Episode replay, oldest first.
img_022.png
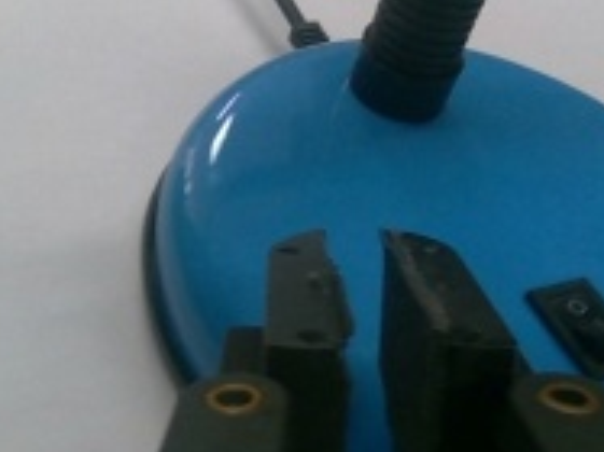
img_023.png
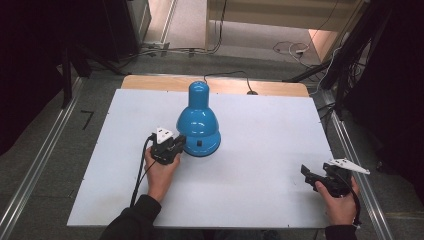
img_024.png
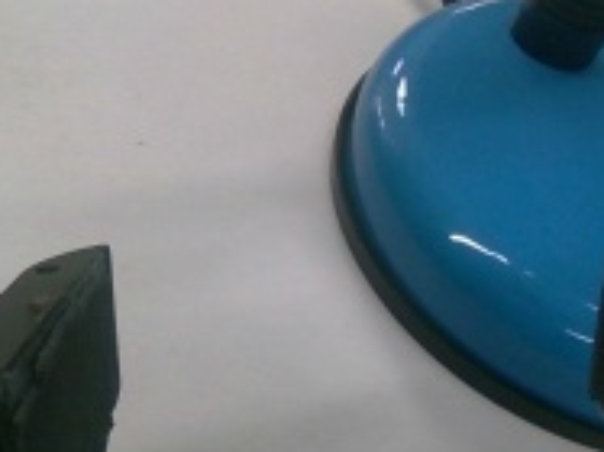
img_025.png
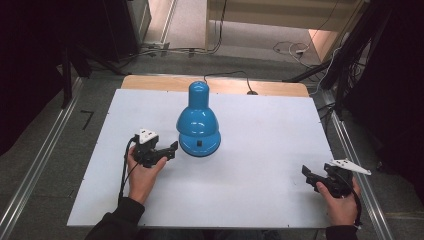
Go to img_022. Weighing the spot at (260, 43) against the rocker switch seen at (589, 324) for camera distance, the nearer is the rocker switch seen at (589, 324).
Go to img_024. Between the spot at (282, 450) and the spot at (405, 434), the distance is 1.0 in.
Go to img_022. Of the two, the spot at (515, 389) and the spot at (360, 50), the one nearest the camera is the spot at (515, 389).
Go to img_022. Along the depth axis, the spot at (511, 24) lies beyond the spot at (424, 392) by 7.5 in.
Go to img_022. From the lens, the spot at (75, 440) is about 4.8 in away.
